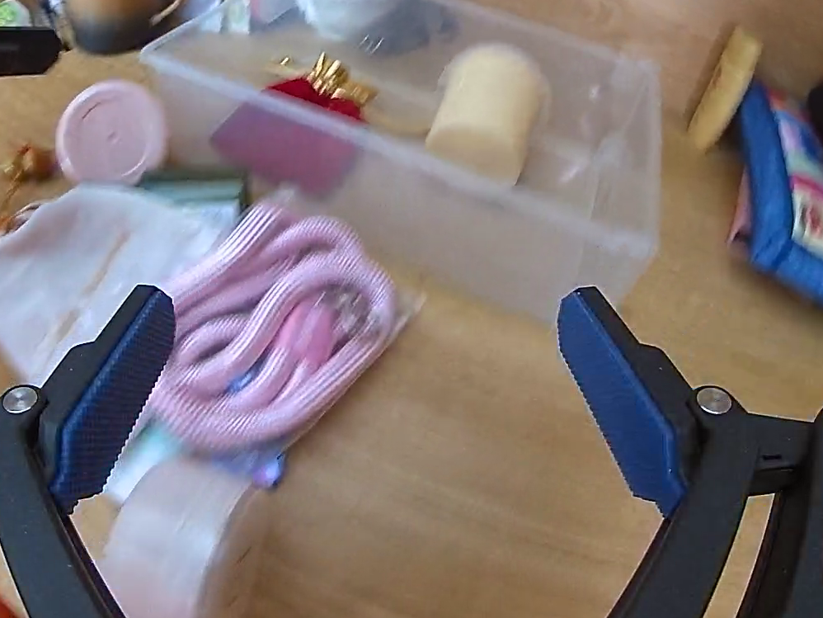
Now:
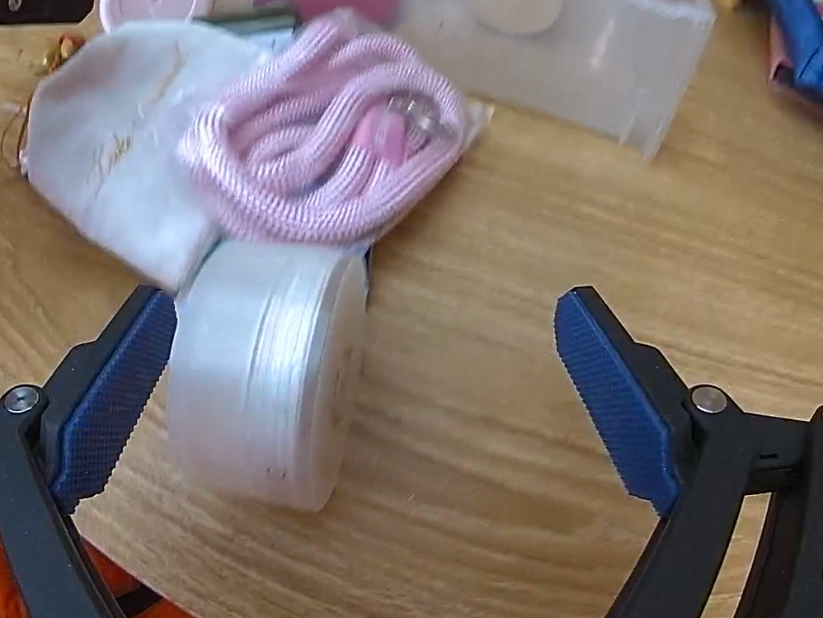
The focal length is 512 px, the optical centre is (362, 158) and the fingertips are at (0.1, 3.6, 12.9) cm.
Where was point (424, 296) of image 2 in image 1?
[330, 484]
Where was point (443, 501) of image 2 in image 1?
out of view
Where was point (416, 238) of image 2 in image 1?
[328, 428]
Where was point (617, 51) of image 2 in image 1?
[554, 259]
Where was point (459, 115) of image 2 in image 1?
[389, 308]
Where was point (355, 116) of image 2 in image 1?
[284, 314]
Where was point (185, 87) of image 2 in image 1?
[128, 262]
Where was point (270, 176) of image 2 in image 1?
[193, 379]
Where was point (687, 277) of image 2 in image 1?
[591, 475]
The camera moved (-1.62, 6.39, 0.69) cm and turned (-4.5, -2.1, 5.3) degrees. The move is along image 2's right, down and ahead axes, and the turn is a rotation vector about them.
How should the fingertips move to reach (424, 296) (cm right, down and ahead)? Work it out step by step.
In image 1: (330, 484)
Lens distortion: too large to triangulate
Depth ≈ 17.1 cm
Right of the camera = (x - centre x) * depth / focal length = (424 - 362) * 17.1 / 512 = 2.1 cm
Down from the camera = (y - centre y) * depth / focal length = (296 - 158) * 17.1 / 512 = 4.6 cm
Offset = (right, down, depth) - fingertips = (2.1, 4.6, 17.1) - (0.1, 3.6, 12.9) = (2.0, 1.0, 4.2) cm
Would the fingertips close on that exact spot? no
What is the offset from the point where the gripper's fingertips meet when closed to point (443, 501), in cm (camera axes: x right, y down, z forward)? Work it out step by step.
In image 1: out of view, so can't triangulate
Depth ≈ 12.1 cm
Right of the camera ≈ 2.3 cm
Down from the camera ≈ 9.8 cm
Offset = (right, down, depth) - fingertips = (2.3, 9.8, 12.1) - (0.1, 3.6, 12.9) = (2.2, 6.2, -0.8) cm
Would the fingertips close on that exact spot? no
